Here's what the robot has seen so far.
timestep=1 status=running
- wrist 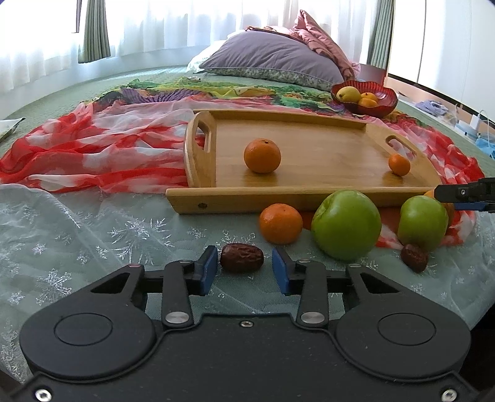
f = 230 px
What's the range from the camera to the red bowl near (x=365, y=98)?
568 millimeters
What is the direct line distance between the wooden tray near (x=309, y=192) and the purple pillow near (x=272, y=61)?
905 millimeters
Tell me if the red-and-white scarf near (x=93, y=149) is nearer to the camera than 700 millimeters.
Yep
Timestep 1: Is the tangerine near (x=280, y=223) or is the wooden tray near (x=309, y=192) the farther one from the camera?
The wooden tray
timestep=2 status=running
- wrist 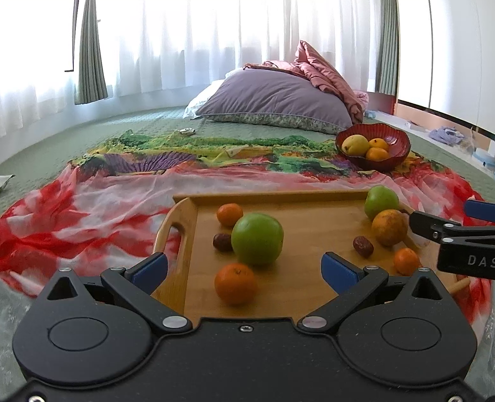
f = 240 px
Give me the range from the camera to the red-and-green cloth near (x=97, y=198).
390 millimeters
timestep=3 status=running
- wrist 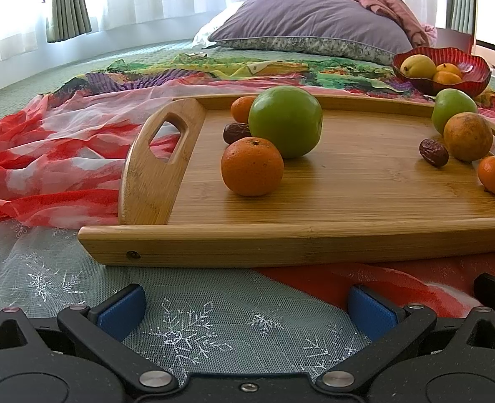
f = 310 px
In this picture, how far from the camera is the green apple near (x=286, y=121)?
220 millimeters
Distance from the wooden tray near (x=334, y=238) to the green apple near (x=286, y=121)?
107 millimeters
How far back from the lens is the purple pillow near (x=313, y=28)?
837 millimeters
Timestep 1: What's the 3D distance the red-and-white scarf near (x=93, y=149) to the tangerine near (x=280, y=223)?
283 millimeters
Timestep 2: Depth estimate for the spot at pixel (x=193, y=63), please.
1395 millimeters
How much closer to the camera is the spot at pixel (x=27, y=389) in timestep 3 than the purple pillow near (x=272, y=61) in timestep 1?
845 millimeters
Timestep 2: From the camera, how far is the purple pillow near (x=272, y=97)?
914 millimeters
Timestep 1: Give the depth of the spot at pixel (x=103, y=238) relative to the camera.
171 millimeters
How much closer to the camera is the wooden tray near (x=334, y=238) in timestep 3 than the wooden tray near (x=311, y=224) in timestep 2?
186 millimeters
